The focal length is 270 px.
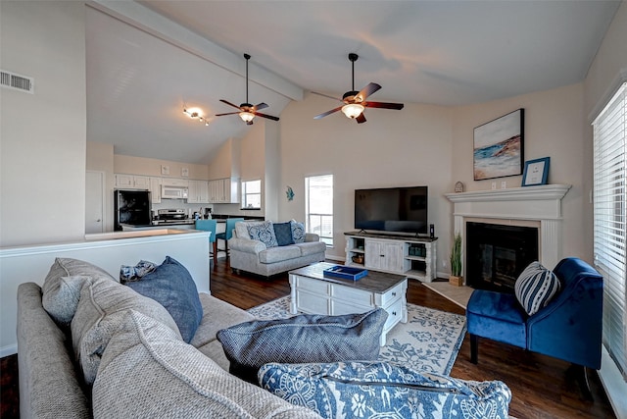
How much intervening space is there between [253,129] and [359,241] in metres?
4.01

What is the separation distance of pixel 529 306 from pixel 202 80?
585 centimetres

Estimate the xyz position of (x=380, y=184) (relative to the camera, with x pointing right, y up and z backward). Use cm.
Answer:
(129, 47, -520)

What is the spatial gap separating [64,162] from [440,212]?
5.08 m

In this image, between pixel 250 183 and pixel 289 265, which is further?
pixel 250 183

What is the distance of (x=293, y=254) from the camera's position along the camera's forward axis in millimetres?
4602

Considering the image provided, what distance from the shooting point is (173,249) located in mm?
3227

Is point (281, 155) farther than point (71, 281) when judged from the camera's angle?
Yes

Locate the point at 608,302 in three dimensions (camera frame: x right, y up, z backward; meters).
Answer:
(2.24, -0.70, -2.05)

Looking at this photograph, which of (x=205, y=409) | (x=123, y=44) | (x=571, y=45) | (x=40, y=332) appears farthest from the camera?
(x=123, y=44)

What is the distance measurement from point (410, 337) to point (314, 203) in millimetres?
4160

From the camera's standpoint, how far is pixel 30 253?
7.66ft

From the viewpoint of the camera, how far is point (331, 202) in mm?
6051

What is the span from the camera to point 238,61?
15.7ft

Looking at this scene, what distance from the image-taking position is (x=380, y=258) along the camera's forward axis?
4.72m

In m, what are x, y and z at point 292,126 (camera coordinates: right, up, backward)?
(-0.52, 2.05, -6.68)

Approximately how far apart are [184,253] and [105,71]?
3.55m

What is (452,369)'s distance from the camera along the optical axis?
2053 mm

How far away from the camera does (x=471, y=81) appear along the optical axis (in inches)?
126

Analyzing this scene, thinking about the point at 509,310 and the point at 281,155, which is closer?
the point at 509,310

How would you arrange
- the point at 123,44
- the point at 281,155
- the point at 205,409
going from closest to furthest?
the point at 205,409 → the point at 123,44 → the point at 281,155

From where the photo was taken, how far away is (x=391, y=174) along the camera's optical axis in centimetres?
506

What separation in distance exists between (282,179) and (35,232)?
15.6ft
